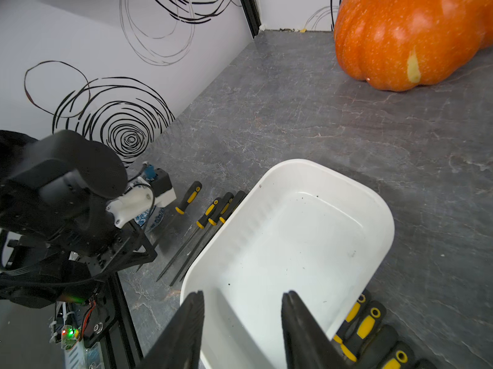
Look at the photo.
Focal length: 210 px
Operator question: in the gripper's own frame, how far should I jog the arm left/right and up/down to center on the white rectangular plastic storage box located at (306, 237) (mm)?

89 right, 106 down

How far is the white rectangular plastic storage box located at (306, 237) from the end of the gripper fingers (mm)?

217

